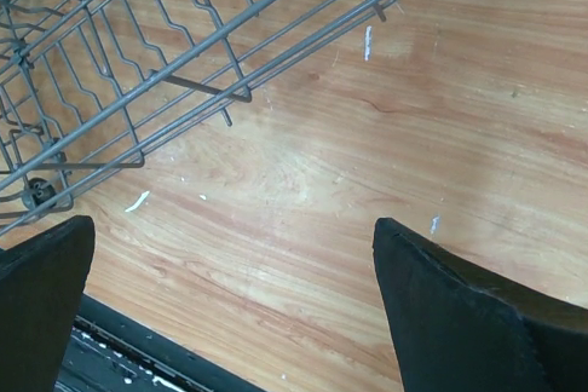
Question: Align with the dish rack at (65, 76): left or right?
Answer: Left

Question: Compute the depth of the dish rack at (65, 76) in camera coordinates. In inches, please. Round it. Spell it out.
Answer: Nineteen inches

